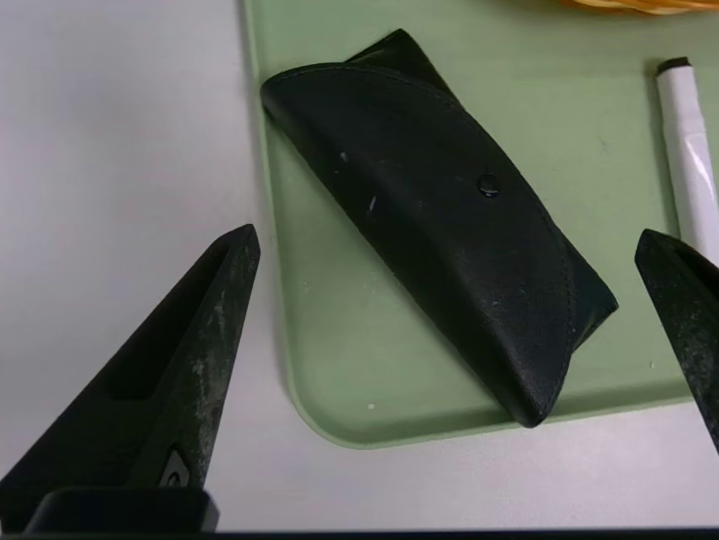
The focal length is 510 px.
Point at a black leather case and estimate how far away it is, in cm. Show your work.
Pixel: (425, 183)
Endpoints: (329, 63), (568, 363)
Apparent size = sqrt((568 - 329)**2 + (363 - 63)**2) = 384 px
Physical size ~ 15.3 cm
Depth = focal length * physical size / apparent size = 510 * 15.3 / 384 = 20.3 cm
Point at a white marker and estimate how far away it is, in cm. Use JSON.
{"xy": [695, 193], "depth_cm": 23.2}
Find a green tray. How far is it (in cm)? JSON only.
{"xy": [544, 64], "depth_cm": 24.3}
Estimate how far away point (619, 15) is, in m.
0.247
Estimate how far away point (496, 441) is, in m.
0.238
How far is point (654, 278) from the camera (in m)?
0.116
